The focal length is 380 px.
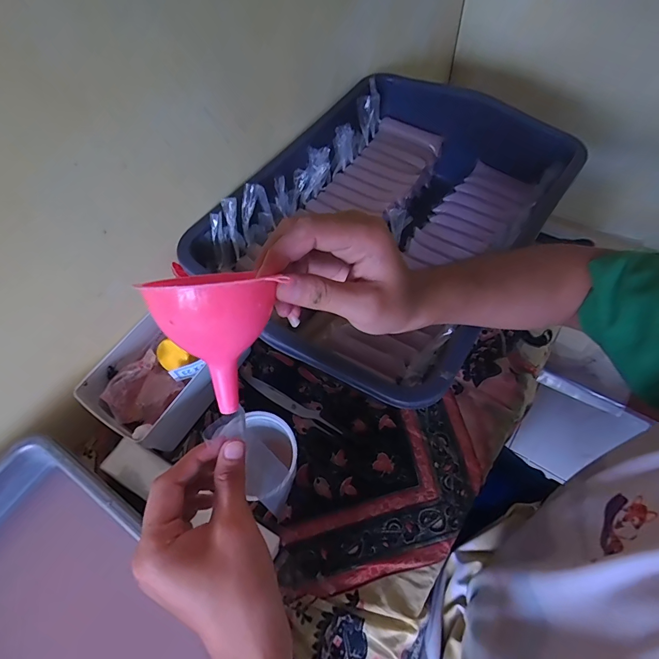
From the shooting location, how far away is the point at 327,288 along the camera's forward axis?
22.5 cm

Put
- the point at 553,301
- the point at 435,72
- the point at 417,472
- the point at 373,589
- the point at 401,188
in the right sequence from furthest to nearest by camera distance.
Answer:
the point at 435,72 > the point at 401,188 > the point at 417,472 > the point at 373,589 > the point at 553,301

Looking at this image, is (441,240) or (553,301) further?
(441,240)

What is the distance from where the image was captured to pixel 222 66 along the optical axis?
0.44 meters

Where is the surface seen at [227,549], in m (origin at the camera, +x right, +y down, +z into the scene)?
(-0.057, 0.124, 0.216)

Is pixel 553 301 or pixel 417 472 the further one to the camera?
pixel 417 472

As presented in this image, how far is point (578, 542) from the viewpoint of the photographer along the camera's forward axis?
0.26 metres

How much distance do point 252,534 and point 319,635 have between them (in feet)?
0.81

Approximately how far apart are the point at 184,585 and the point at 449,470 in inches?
13.25

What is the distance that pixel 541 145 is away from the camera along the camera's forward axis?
543mm

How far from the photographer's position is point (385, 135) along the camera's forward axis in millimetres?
671

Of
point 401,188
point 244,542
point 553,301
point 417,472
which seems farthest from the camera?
point 401,188

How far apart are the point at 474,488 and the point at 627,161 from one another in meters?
0.89

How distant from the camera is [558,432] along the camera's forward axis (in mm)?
1141

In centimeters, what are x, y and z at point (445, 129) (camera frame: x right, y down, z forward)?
(19.2, -33.0, 63.3)

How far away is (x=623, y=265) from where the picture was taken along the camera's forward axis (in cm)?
33.3

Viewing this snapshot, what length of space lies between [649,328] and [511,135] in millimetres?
378

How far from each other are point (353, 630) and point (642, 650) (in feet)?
0.93

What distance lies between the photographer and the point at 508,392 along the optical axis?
1.646 feet

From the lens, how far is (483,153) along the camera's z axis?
61.3cm

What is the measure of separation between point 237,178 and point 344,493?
435 mm

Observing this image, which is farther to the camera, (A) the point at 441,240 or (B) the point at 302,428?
(A) the point at 441,240

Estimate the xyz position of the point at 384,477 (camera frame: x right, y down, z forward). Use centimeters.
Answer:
(6.6, 17.8, 46.3)
